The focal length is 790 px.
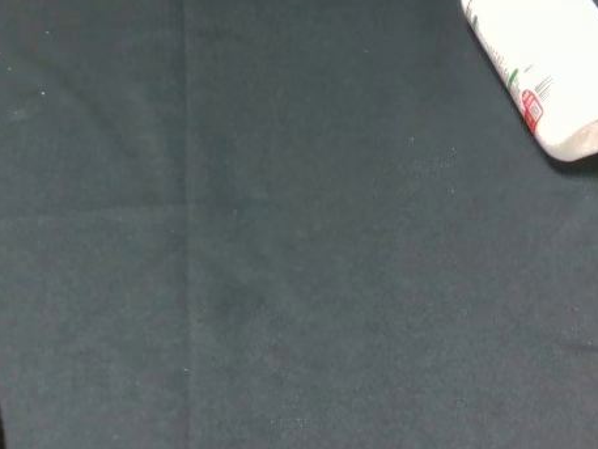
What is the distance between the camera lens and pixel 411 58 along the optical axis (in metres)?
0.447

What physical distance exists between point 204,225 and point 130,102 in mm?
86

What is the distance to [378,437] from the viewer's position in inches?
13.73

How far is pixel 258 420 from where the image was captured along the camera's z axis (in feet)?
1.150

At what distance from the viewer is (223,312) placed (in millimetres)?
372

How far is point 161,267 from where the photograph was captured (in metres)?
0.382

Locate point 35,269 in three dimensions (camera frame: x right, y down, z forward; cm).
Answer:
(-12.5, 2.1, 37.9)

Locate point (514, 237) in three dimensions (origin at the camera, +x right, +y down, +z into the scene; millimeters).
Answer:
(107, 6, 397)

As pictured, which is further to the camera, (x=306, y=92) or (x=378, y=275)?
(x=306, y=92)

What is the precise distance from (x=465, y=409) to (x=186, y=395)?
0.403ft

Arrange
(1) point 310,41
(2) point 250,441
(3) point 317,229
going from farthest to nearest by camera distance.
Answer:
1. (1) point 310,41
2. (3) point 317,229
3. (2) point 250,441

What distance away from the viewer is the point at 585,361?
0.369 metres

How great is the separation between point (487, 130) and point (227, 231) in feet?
0.493

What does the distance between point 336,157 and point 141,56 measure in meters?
0.125

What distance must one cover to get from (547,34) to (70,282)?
0.864 ft

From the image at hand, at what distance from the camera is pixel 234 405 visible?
35.3 cm

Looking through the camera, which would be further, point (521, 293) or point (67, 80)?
point (67, 80)

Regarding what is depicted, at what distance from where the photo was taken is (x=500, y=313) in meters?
0.378

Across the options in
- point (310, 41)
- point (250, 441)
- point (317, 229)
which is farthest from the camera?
point (310, 41)

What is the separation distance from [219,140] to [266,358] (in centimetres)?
12.0

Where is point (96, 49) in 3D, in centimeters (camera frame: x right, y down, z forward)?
(-11.3, -9.8, 44.2)

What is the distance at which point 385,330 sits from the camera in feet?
1.219

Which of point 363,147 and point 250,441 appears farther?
point 363,147
